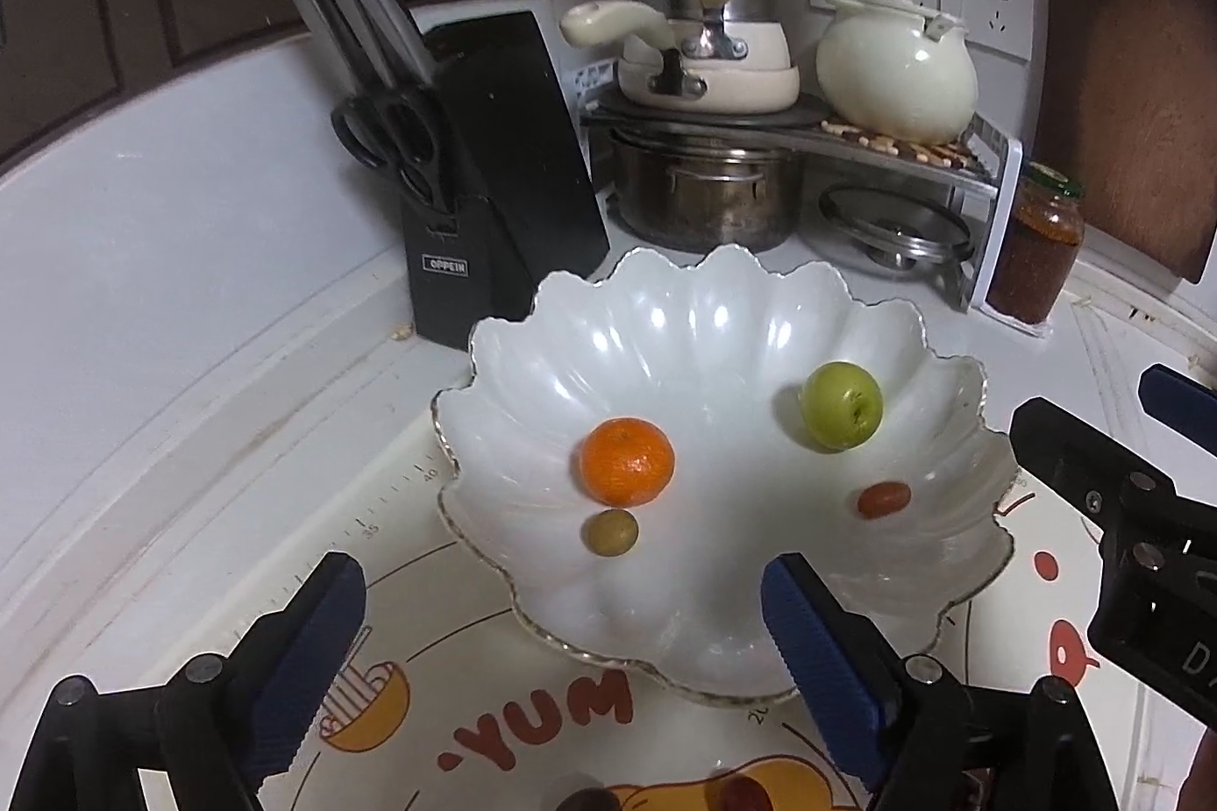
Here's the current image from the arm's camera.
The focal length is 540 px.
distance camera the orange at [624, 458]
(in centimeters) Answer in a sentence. The distance from the camera to the orange at [624, 458] is 25 cm.
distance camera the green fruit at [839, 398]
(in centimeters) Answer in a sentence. The distance from the camera to the green fruit at [839, 398] is 26 cm.
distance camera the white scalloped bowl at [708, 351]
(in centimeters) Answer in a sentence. The distance from the camera to the white scalloped bowl at [708, 351] is 34 cm.
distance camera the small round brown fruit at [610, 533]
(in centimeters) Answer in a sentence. The distance from the camera to the small round brown fruit at [610, 533] is 24 cm.
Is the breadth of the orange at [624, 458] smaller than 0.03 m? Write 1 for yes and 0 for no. 0
